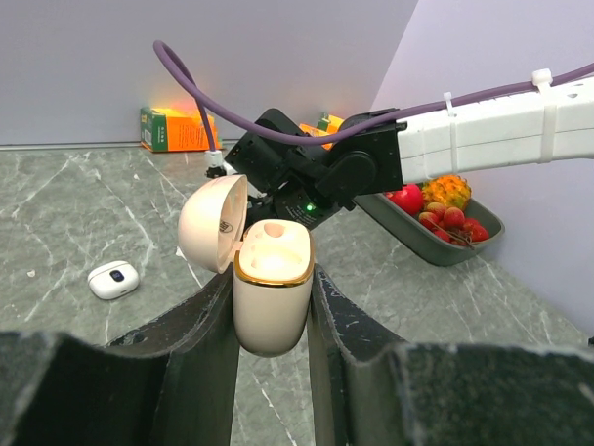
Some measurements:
the surface at (x=204, y=146) distance from lens: 775 mm
the surface at (x=51, y=412) range from camera: 35 mm
greater camera distance (the surface at (x=33, y=228), the surface at (x=330, y=123)): the surface at (x=330, y=123)
the surface at (x=204, y=146)–the surface at (x=33, y=228) distance: 361 mm
